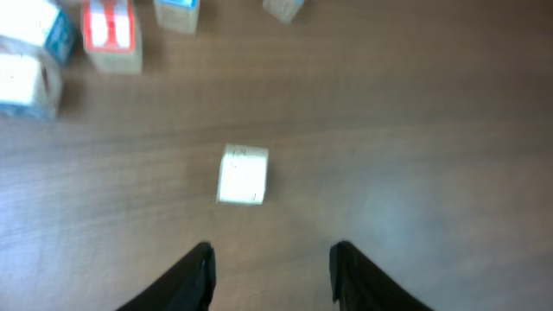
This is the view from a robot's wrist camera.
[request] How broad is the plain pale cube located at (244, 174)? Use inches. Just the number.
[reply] 1.3
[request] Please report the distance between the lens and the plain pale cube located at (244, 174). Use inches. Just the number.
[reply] 7.5
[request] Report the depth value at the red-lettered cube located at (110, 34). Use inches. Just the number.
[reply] 7.3
